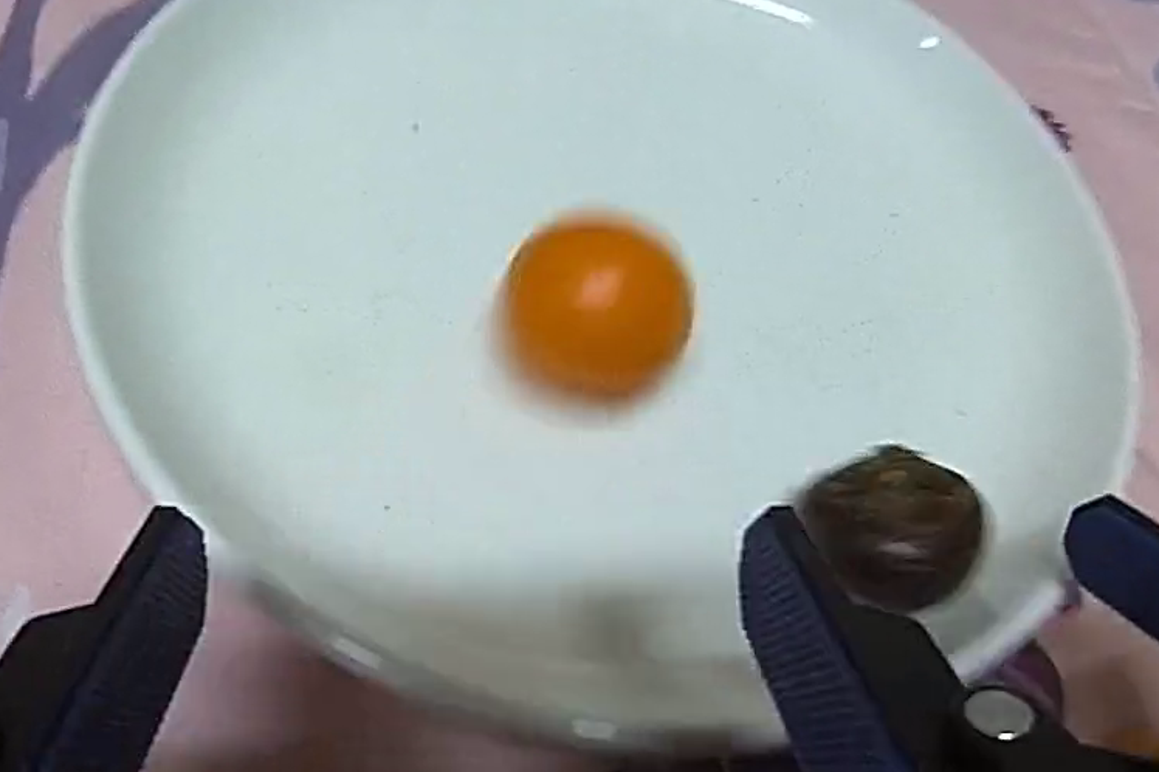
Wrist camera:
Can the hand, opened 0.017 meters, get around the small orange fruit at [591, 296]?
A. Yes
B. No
B.
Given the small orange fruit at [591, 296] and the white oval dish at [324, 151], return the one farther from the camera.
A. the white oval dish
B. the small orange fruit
A.
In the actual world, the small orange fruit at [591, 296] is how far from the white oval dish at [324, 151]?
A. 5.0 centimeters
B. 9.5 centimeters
B.
